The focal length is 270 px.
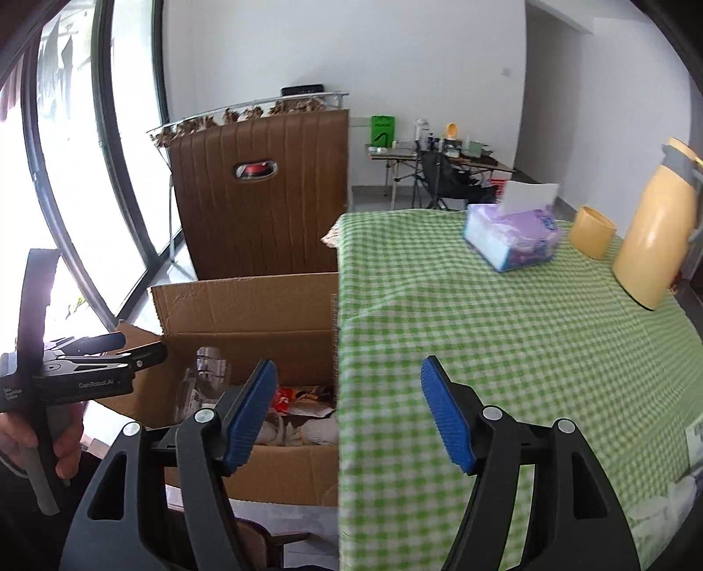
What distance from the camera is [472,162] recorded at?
171.2 cm

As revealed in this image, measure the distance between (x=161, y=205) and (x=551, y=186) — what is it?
2.245m

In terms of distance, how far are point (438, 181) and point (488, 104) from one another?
4.559 ft

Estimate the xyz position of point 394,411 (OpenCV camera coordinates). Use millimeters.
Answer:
(36, 97, 199)

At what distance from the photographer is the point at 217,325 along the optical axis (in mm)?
361

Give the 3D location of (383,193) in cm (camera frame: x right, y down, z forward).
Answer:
(30.8, -87.8, 233.2)

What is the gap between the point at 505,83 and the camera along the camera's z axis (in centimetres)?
160.4

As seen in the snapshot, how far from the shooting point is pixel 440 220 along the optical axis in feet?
1.428

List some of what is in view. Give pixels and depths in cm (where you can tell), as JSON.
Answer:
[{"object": "yellow flask", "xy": [655, 242]}, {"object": "bottle", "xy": [207, 382], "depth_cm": 37.1}, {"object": "crumpled white tissue", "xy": [659, 518]}, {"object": "green checked tablecloth", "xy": [505, 330], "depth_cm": 25.6}, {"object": "brown chair", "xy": [259, 211], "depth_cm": 53.2}, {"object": "purple tissue pack", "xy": [512, 237], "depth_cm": 29.6}]

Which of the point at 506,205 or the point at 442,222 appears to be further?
the point at 442,222

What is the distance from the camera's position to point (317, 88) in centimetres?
166.6

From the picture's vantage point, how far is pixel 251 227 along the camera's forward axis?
21.54 inches

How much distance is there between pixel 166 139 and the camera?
1.170m

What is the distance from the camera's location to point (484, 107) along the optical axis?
180.2cm

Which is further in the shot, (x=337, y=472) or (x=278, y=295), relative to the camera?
(x=278, y=295)

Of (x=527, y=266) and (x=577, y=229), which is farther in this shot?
(x=577, y=229)

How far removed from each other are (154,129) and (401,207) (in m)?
1.927

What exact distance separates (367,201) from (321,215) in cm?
178.5
